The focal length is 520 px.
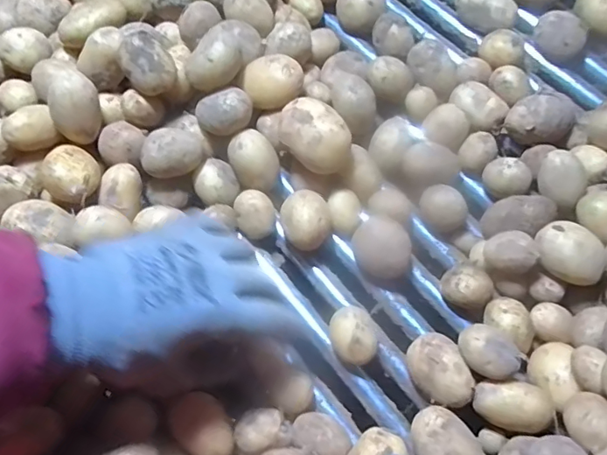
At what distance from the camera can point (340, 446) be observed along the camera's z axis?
1.138 ft

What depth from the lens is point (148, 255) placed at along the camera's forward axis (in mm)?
290

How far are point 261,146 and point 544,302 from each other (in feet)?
0.828

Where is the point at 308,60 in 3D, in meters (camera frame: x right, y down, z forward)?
(0.004, -0.153, 0.474)

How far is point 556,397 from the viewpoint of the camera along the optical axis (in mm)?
347

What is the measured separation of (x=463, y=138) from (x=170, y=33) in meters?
0.283

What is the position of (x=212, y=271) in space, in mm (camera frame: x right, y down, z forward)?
(-53, 26, 301)

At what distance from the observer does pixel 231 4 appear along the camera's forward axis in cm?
46.5

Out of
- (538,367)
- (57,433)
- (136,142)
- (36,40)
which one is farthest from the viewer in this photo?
(36,40)

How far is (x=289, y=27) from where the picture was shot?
450 mm

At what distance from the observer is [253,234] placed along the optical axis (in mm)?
420

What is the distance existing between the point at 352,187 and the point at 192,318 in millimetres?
195

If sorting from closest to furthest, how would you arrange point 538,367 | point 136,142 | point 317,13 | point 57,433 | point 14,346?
1. point 14,346
2. point 57,433
3. point 538,367
4. point 136,142
5. point 317,13

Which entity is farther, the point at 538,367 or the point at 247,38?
the point at 247,38

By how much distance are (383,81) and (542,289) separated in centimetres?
21.6

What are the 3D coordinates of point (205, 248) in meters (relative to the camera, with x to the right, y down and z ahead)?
(-0.058, 0.012, 0.309)

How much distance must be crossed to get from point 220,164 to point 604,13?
39.2cm

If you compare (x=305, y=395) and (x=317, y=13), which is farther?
(x=317, y=13)

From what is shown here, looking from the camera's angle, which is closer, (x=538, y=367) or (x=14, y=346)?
(x=14, y=346)

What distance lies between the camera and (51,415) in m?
0.325

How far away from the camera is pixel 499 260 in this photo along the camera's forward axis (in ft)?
1.273

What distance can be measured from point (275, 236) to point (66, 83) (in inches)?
7.89

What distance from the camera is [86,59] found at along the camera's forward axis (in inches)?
16.54
